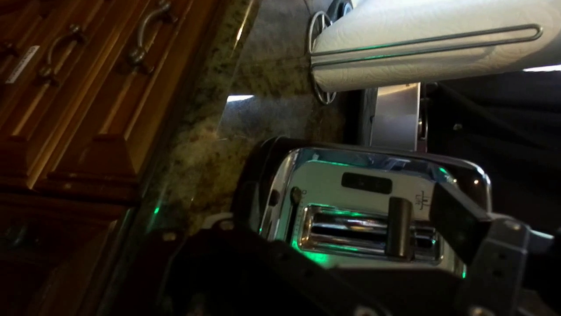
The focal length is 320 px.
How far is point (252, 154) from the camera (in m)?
0.29
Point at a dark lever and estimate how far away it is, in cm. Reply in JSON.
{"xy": [399, 228], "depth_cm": 20.5}
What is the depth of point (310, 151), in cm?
26.1
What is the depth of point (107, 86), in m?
0.35
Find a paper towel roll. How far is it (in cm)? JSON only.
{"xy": [416, 48], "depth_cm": 35.5}
